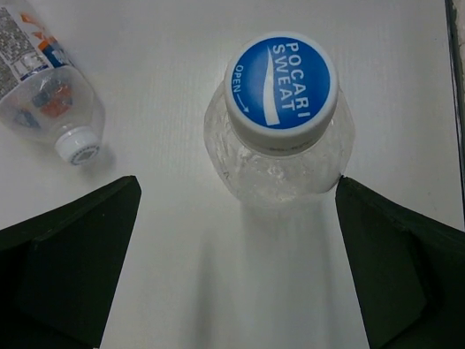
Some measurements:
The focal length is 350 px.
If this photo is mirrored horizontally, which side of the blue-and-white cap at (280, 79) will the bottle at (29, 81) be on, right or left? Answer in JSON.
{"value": "right"}
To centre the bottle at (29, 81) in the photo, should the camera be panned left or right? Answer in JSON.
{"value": "left"}
